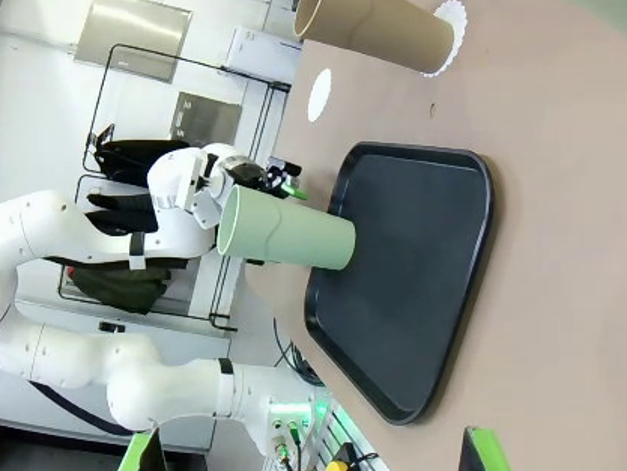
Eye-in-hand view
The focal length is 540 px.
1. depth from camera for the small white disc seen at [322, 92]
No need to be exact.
Somewhere near 0.92 m.
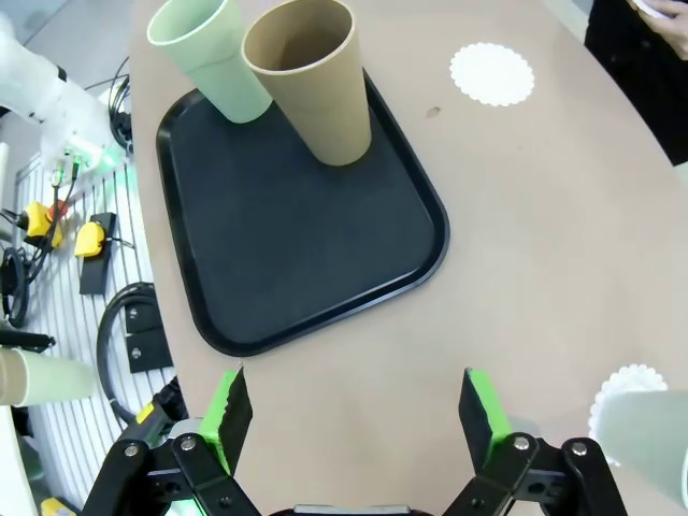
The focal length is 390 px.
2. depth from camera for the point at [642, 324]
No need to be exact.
Somewhere near 0.30 m.
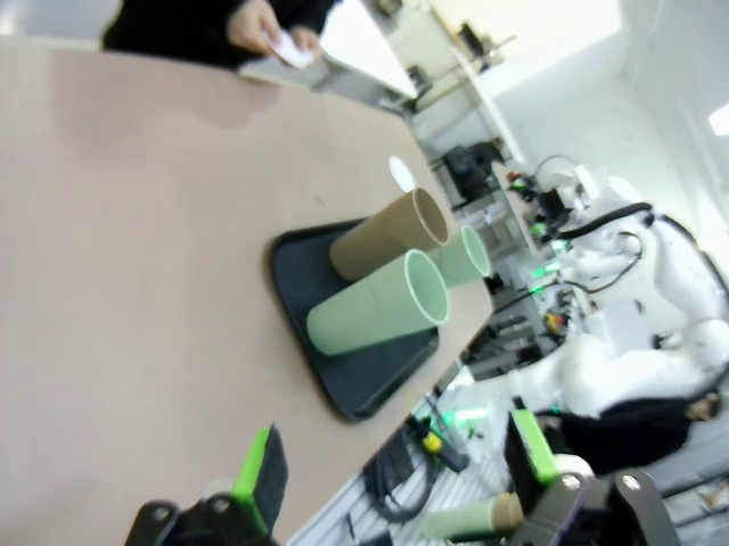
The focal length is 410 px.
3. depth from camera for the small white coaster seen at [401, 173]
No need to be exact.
Somewhere near 0.94 m.
